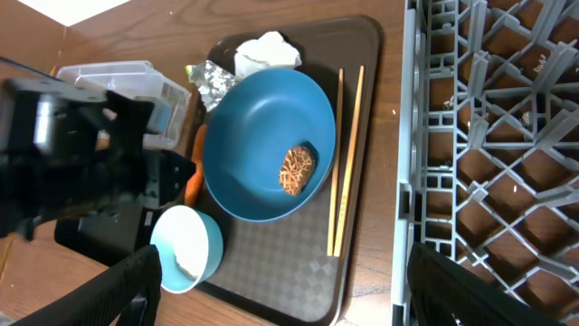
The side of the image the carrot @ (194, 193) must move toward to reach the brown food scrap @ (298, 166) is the right.
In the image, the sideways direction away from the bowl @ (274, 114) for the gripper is right.
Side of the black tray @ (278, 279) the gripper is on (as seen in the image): right
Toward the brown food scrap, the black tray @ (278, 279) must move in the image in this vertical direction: up.
